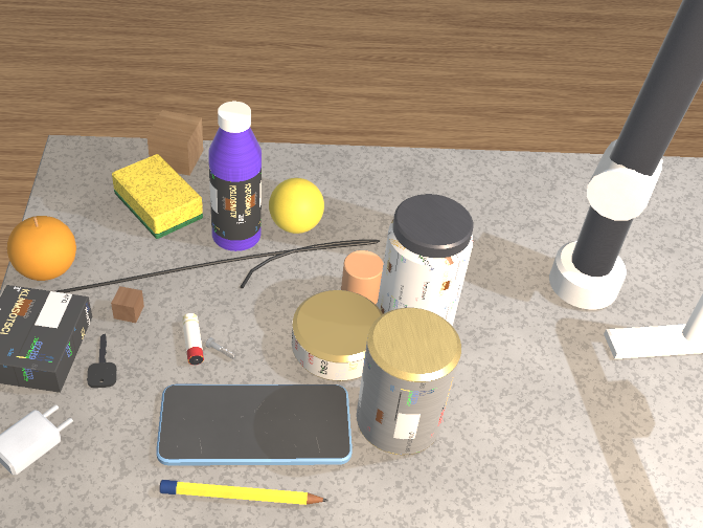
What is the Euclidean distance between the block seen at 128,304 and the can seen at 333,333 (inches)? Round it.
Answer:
It's about 8 in.
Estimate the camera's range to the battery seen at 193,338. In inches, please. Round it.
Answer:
The battery seen at 193,338 sits about 32 in away.
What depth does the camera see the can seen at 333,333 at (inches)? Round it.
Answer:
I'd estimate 31 in.
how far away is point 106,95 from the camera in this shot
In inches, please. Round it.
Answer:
94 in.
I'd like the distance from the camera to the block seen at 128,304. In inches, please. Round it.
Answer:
Roughly 32 in from the viewpoint.
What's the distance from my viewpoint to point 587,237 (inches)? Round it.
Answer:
I'd estimate 33 in.
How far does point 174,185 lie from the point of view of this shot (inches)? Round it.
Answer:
It's 36 in away.
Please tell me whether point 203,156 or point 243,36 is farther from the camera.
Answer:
Point 243,36 is the more distant one.
